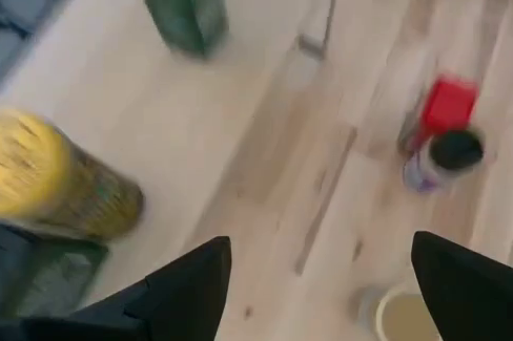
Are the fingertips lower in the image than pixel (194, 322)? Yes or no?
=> No.
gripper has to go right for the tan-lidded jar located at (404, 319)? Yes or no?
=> Yes.
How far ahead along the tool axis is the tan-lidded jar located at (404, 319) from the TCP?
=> Approximately 12.8 cm.
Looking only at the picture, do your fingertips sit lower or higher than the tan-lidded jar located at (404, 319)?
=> Higher.
